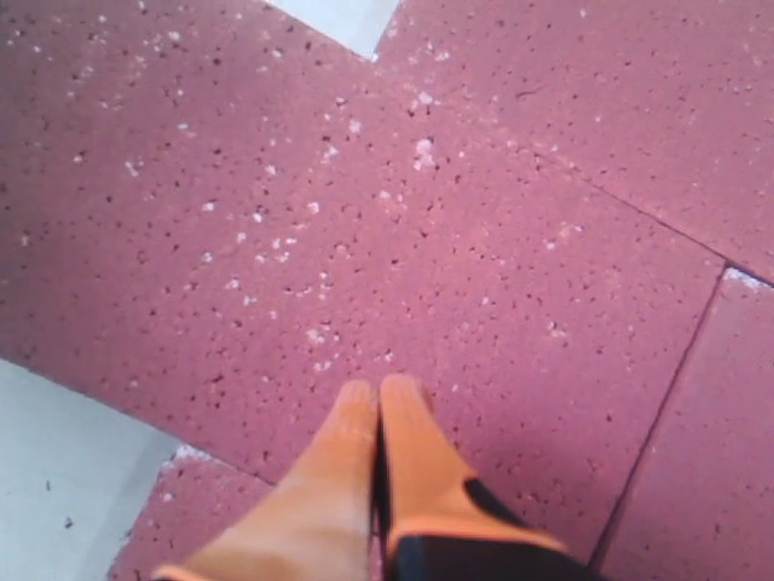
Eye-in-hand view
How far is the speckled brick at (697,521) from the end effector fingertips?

About 117 millimeters.

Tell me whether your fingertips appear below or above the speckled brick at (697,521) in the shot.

Above.

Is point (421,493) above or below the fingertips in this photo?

Below.

